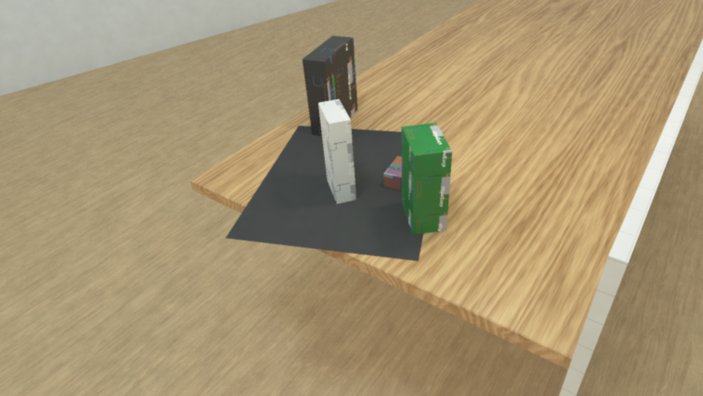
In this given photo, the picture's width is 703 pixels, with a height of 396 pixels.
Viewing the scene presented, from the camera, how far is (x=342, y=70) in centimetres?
116.4

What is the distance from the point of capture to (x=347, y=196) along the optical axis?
38.32 inches

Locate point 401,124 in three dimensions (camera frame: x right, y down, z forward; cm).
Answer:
(12.6, -18.6, 122.3)

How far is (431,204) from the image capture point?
2.790 ft

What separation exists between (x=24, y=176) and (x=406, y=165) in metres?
2.37

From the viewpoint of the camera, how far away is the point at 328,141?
35.93 inches

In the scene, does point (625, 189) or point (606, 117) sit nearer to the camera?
point (625, 189)

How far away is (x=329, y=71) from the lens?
43.42 inches

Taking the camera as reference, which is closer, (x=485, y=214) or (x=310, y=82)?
(x=485, y=214)

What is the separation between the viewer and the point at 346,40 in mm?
1170

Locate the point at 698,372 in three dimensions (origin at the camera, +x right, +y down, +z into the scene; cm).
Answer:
(98.4, 49.5, 136.7)

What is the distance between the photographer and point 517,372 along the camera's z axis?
1.41m

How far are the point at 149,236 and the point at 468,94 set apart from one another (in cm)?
141.4

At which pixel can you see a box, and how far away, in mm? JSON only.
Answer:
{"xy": [330, 78], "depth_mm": 1114}

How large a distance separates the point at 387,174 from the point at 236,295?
0.95 metres

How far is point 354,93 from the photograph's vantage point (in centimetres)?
125.8

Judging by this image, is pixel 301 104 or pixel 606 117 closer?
pixel 606 117

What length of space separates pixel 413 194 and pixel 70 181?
214.8 centimetres
